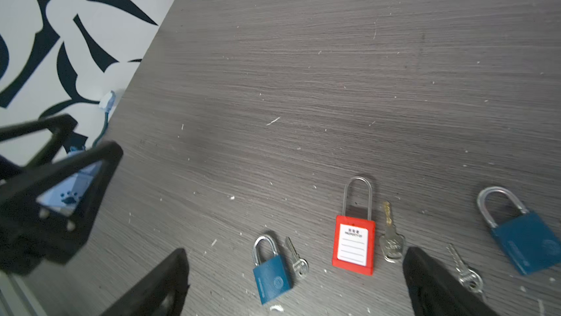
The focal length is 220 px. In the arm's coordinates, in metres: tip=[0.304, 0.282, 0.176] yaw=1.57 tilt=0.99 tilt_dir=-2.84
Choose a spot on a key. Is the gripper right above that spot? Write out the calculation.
Key: pixel (392, 240)
Going straight down, the gripper lands at: (356, 252)
Error right in the image ~ 0.033 m
Error up in the image ~ 0.010 m
Image right, in the arm's axes = (cos(yaw), sin(yaw)) = (cos(1.57), sin(1.57)) = (0.001, 1.000)
Image up, in the arm's axes = (-sin(yaw), cos(yaw)) = (-1.000, 0.001)
Move = error right * image right + error up * image up = 0.033 * (0.001, 1.000) + 0.010 * (-1.000, 0.001) = (-0.010, 0.033) m
Target = tip + move = (0.304, 0.282) + (-0.010, 0.033) = (0.294, 0.315) m
Length of the move = sqrt((-0.010)**2 + 0.033**2) = 0.034 m
Lined up (within 0.02 m)? 0.034 >= 0.02, so no
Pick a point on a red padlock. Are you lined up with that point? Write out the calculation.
Red padlock: pixel (355, 232)
Going straight down, the gripper lands at: (356, 252)
Error right in the image ~ 0.000 m
Error up in the image ~ 0.017 m
Image right, in the arm's axes = (cos(yaw), sin(yaw)) = (cos(1.57), sin(1.57)) = (0.001, 1.000)
Image up, in the arm's axes = (-sin(yaw), cos(yaw)) = (-1.000, 0.001)
Move = error right * image right + error up * image up = 0.000 * (0.001, 1.000) + 0.017 * (-1.000, 0.001) = (-0.017, 0.000) m
Target = tip + move = (0.304, 0.282) + (-0.017, 0.000) = (0.287, 0.282) m
Length of the move = sqrt((-0.017)**2 + 0.000**2) = 0.017 m
Lined up (within 0.02 m)? 0.017 < 0.02, so yes
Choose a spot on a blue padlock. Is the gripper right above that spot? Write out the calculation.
Blue padlock: pixel (530, 243)
Going straight down, the gripper lands at: (356, 252)
Error right in the image ~ 0.136 m
Error up in the image ~ 0.007 m
Image right, in the arm's axes = (cos(yaw), sin(yaw)) = (cos(1.57), sin(1.57)) = (0.001, 1.000)
Image up, in the arm's axes = (-sin(yaw), cos(yaw)) = (-1.000, 0.001)
Move = error right * image right + error up * image up = 0.136 * (0.001, 1.000) + 0.007 * (-1.000, 0.001) = (-0.007, 0.136) m
Target = tip + move = (0.304, 0.282) + (-0.007, 0.136) = (0.297, 0.418) m
Length of the move = sqrt((-0.007)**2 + 0.136**2) = 0.136 m
Lined up (within 0.02 m)? 0.136 >= 0.02, so no
